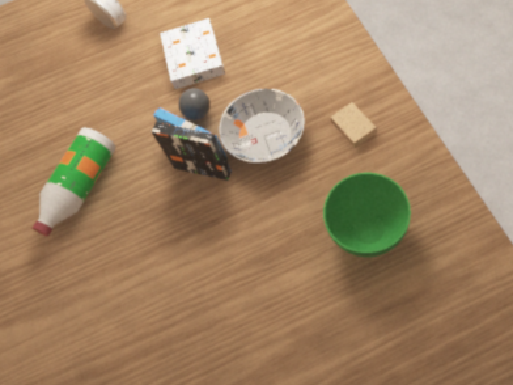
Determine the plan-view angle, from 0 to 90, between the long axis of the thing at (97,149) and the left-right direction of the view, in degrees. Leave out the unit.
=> 66
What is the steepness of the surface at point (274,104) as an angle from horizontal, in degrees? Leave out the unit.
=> 53
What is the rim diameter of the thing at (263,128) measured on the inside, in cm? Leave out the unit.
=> 14.2
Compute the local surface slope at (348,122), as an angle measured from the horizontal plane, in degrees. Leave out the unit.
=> 1
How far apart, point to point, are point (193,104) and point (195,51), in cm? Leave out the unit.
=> 13.7
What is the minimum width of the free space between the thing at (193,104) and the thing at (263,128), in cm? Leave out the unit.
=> 4.1
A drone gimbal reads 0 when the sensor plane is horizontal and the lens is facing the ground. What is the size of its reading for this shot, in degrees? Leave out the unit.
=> 28
